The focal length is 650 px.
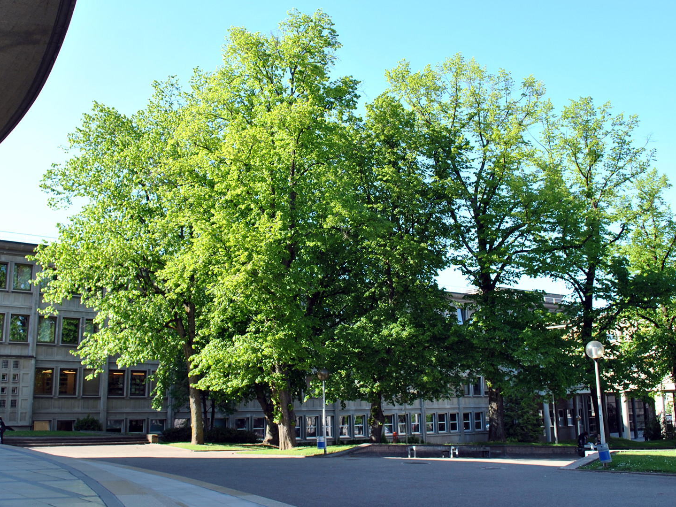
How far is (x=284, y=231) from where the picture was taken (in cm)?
2356

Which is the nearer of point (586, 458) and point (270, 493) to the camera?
point (270, 493)

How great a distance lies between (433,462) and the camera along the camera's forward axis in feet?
67.8

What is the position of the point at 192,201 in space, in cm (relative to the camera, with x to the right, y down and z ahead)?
(-568, -203, 2527)

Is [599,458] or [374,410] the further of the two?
[374,410]

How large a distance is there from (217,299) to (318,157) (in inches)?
258

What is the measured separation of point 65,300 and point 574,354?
101 ft

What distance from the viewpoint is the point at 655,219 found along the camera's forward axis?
37.4 metres

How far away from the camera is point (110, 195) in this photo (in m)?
28.5

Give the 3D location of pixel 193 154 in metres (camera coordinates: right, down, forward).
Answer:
(-6.06, -4.14, 27.05)

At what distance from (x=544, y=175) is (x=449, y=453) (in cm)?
1330

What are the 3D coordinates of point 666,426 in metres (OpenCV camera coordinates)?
(24.88, 13.07, 50.76)

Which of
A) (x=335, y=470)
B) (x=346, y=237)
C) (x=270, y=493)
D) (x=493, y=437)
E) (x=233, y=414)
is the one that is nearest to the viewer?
(x=270, y=493)

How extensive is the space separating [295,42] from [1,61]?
19765 mm

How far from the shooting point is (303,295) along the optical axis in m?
26.4

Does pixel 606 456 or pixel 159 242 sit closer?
pixel 606 456

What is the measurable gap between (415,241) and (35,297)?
25936 millimetres

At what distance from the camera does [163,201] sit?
2726 cm

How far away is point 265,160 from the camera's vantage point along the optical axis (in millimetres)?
24192

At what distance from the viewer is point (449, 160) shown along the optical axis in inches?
1195

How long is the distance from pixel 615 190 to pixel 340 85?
638 inches

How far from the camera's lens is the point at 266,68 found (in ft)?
87.3

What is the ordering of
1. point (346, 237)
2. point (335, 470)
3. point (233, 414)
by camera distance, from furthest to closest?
point (233, 414) > point (346, 237) > point (335, 470)
